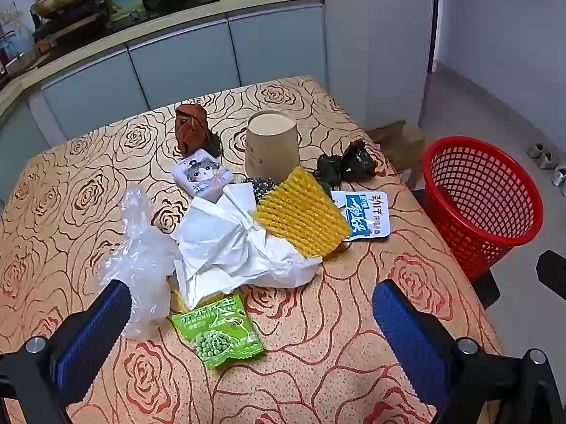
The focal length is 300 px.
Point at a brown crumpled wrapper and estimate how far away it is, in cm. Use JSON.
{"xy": [193, 123], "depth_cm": 35.3}
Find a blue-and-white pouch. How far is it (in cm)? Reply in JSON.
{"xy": [366, 214], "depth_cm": 30.2}
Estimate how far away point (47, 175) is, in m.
0.47
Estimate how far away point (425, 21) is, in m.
0.78
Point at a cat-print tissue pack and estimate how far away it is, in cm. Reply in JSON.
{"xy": [203, 175], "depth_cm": 34.5}
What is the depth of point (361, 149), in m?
0.31
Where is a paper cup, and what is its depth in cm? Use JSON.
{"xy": [272, 147], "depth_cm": 29.4}
